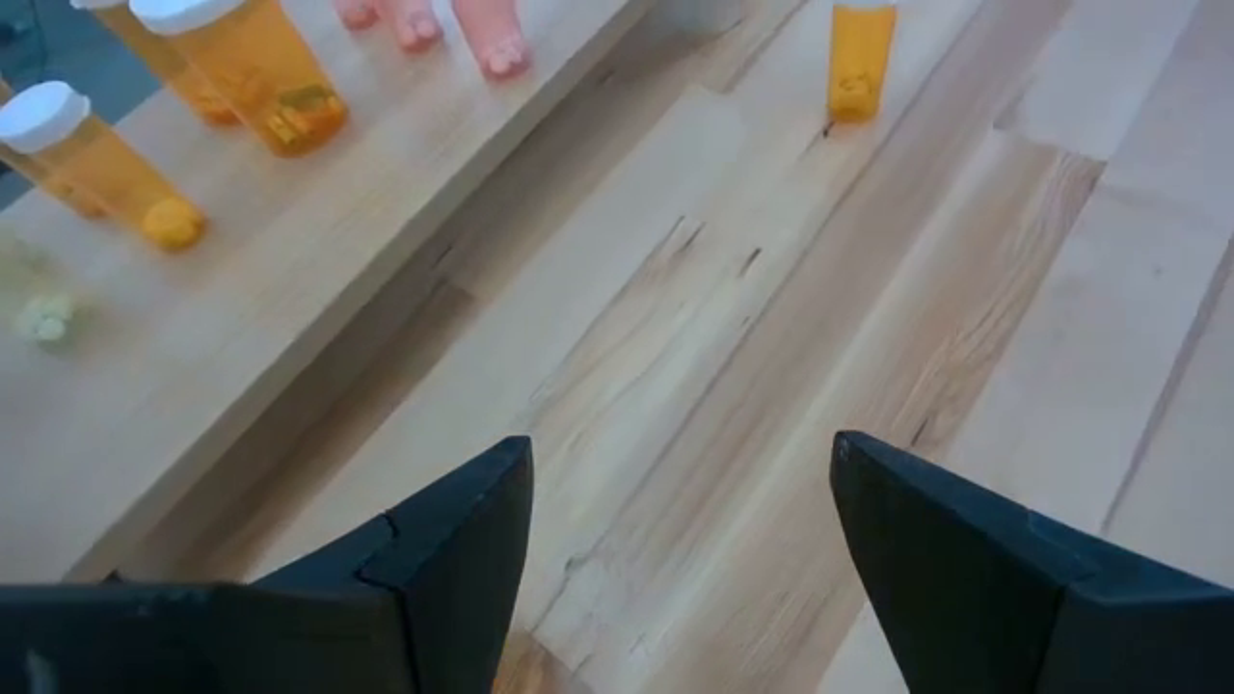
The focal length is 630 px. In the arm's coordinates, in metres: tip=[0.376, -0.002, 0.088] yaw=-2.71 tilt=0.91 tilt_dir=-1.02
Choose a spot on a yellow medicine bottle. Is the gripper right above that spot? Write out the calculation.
Yellow medicine bottle: pixel (238, 39)
Where the gripper would land: (708, 583)
Offset right in the picture ≈ -0.150 m
Offset up in the picture ≈ 0.171 m
Picture right, in the arm's axes = (cos(yaw), sin(yaw)) = (cos(-2.71), sin(-2.71)) = (-0.908, -0.418)
Picture up, in the arm's axes = (-sin(yaw), cos(yaw)) = (0.418, -0.908)
Move = offset right × picture right + offset up × picture up = -0.150 × (-0.908, -0.418) + 0.171 × (0.418, -0.908) = (0.208, -0.093) m
New position = tip + move = (0.376, -0.002) + (0.208, -0.093) = (0.584, -0.095) m
Distance to move = √(0.208² + (-0.093)²) = 0.228 m
Lined up (within 0.02 m)? 0.228 ≥ 0.02, so no
